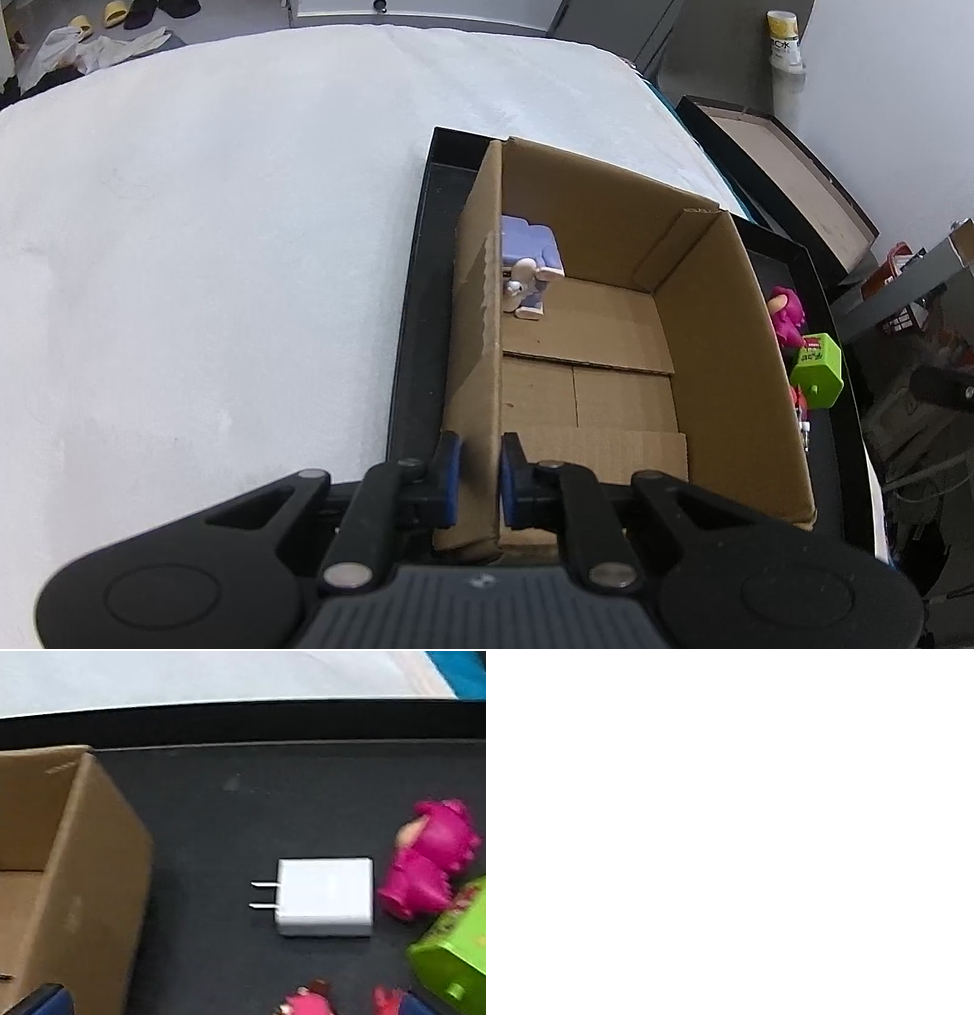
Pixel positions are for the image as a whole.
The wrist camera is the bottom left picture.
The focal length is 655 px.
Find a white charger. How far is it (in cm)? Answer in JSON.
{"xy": [324, 897], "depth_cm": 32.7}
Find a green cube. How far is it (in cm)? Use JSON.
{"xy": [483, 948], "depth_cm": 26.9}
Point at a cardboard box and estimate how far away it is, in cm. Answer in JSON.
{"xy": [76, 892], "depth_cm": 26.3}
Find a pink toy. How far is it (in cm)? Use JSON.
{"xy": [430, 859], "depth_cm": 32.1}
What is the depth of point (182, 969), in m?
0.340
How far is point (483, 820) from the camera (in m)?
0.359
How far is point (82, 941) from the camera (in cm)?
26.5
